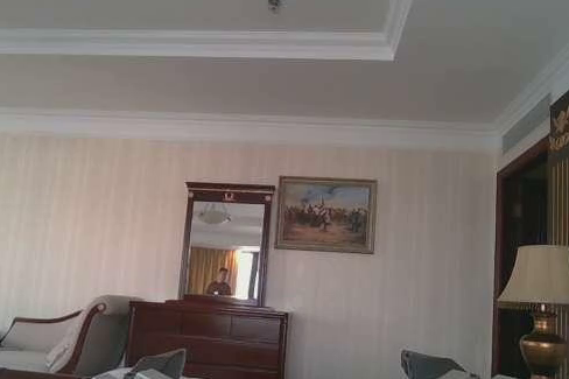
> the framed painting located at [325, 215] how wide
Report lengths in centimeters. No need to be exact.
80
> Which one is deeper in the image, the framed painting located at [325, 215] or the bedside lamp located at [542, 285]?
framed painting
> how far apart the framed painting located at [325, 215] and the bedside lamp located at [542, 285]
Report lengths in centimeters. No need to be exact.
186
